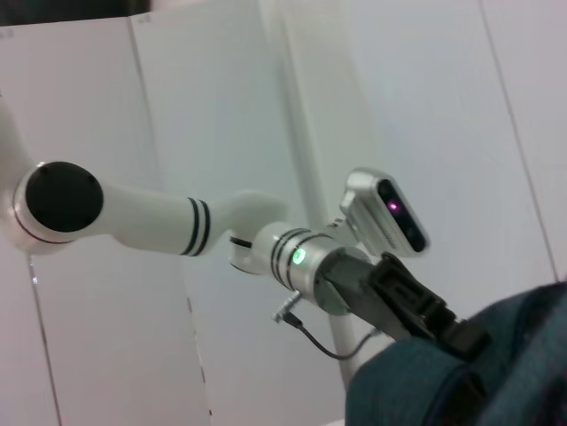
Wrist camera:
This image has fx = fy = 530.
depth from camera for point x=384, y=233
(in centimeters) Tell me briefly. Point x=384, y=233 is at a depth of 52.6 centimeters.
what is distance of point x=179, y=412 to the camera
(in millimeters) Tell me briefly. In camera coordinates, point x=179, y=412 has a depth of 1442 millimeters.
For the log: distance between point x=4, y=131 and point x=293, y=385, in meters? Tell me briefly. The Euclidean distance from point x=4, y=131 to point x=293, y=385 measures 1.172 meters.
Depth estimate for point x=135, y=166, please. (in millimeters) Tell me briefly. Point x=135, y=166 sits 1429 millimeters from the camera.
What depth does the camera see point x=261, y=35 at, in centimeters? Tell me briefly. From the lens, point x=261, y=35 is about 147.6 centimeters away.
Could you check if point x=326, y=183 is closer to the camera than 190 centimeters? yes
